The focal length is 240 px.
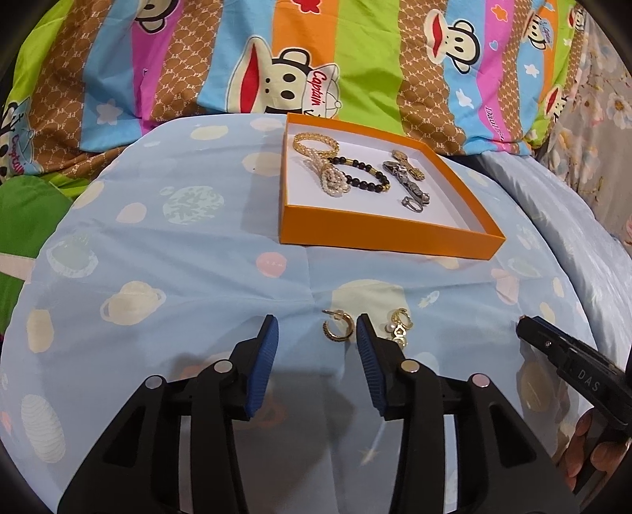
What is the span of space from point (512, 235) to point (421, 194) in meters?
0.166

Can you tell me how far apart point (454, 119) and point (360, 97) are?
0.226m

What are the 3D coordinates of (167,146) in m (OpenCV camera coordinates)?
(-0.180, -0.134, 0.234)

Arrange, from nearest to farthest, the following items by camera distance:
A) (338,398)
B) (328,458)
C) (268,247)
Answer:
(328,458), (338,398), (268,247)

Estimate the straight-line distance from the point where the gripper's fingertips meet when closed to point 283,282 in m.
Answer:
0.032

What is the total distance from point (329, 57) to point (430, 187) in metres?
0.332

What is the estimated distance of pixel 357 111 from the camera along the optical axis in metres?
0.420

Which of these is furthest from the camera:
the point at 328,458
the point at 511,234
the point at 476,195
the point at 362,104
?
the point at 362,104

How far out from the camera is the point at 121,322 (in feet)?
0.342

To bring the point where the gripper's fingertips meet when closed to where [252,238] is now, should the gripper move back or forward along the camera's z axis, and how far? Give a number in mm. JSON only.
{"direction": "forward", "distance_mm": 34}

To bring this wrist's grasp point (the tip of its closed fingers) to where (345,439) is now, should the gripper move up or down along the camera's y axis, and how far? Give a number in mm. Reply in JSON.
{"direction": "down", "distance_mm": 54}

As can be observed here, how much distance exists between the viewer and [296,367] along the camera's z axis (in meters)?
0.115

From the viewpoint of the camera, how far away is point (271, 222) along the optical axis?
7.01 inches

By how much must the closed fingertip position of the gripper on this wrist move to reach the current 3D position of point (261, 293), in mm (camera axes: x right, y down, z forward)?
(-31, -13, 8)

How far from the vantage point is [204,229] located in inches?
6.38

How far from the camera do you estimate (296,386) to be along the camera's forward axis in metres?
0.108

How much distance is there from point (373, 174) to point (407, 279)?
14.5cm

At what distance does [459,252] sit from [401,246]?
0.208 feet

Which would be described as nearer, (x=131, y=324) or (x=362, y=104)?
(x=131, y=324)

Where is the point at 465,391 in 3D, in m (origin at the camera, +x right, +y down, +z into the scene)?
(0.052, 0.046, 0.063)

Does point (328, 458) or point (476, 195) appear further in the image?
point (476, 195)

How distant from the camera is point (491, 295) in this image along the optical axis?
170mm

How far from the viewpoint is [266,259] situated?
15.5 cm

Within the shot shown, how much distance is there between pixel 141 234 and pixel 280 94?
34.3 cm

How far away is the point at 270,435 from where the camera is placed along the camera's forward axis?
0.089 metres

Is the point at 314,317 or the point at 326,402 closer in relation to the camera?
the point at 326,402

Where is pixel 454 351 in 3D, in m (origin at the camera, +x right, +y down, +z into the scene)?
(0.092, 0.063, 0.133)
